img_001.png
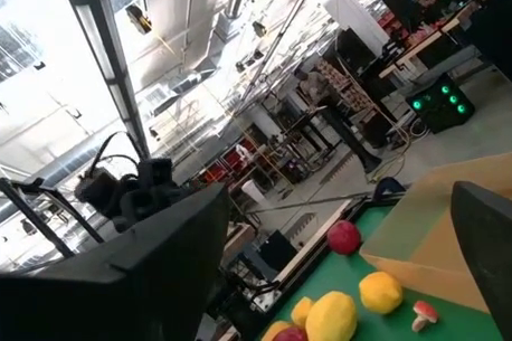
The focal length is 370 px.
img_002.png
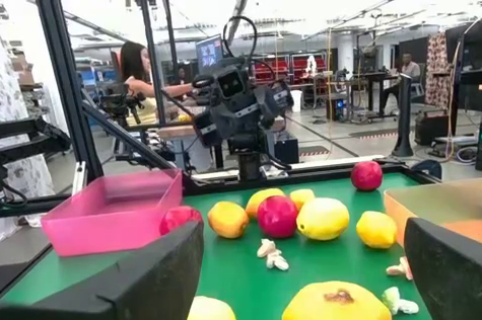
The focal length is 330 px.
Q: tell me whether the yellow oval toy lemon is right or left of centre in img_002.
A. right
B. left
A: A
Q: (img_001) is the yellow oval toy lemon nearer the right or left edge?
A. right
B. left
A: A
